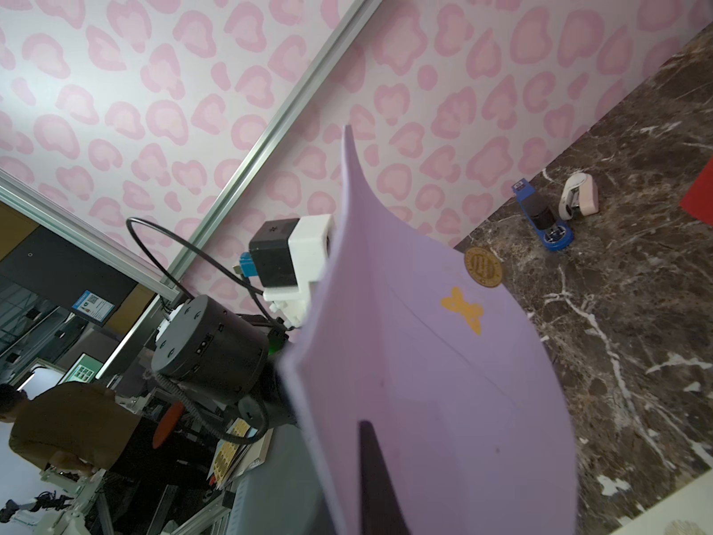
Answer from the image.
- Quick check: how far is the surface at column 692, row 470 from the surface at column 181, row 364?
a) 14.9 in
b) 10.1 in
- a
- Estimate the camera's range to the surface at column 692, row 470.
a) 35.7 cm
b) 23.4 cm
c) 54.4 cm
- b
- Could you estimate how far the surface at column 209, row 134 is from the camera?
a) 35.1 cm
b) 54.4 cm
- b
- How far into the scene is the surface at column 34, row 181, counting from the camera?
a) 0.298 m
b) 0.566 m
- b
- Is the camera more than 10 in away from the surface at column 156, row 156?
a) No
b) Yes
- b
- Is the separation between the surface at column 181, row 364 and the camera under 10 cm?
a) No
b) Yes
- a
